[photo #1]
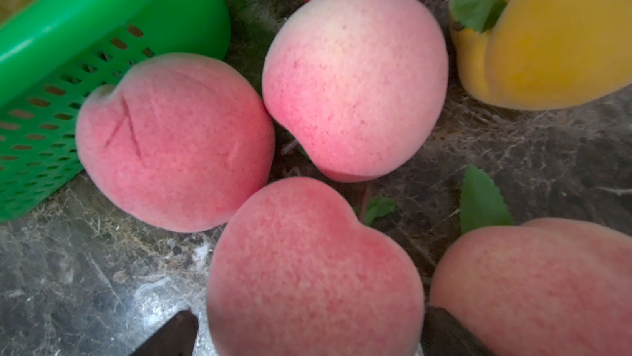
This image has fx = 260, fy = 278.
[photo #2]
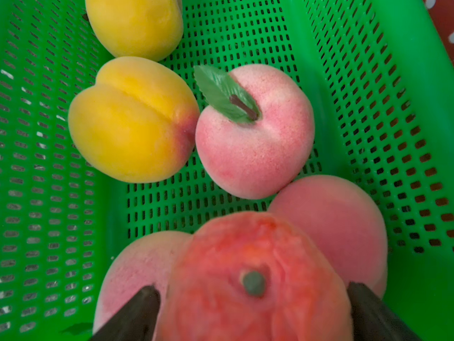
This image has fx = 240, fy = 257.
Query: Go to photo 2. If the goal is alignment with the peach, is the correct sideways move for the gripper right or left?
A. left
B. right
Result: B
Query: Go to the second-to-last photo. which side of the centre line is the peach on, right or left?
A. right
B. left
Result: B
